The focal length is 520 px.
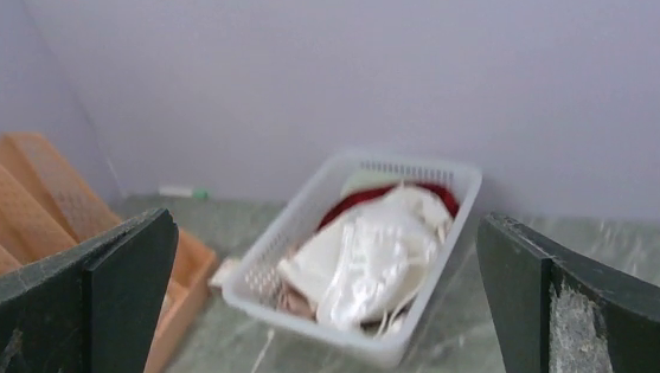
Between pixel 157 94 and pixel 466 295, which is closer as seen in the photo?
pixel 466 295

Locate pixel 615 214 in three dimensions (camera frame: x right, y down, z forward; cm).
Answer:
(42.9, 4.2, 75.9)

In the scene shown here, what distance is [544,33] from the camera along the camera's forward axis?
63.9cm

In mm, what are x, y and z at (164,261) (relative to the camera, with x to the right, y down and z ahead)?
(-45, 20, 143)

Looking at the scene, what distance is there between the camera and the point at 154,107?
38.58 inches

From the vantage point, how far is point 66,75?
3.333 ft

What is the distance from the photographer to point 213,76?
880 millimetres

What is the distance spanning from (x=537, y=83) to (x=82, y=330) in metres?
0.690

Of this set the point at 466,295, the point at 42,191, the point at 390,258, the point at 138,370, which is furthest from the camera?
the point at 42,191

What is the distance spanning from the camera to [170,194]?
110.1 cm

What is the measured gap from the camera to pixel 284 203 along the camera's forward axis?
38.92 inches

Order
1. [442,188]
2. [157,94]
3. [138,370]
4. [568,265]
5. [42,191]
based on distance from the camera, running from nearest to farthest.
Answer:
[568,265] < [138,370] < [442,188] < [42,191] < [157,94]

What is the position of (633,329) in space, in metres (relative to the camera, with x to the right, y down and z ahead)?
(0.041, 0.019, 0.069)

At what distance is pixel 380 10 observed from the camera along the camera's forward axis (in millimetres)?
701

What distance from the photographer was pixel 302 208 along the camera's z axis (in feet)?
2.633

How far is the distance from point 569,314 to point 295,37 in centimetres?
73.8

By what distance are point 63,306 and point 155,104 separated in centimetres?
94.3

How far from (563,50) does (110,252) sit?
66.3 centimetres

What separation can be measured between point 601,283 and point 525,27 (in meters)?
0.633

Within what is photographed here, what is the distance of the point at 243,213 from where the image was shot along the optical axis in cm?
98.6

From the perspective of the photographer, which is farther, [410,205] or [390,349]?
[410,205]

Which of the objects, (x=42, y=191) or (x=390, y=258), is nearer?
(x=390, y=258)

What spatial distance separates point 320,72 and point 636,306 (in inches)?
29.67
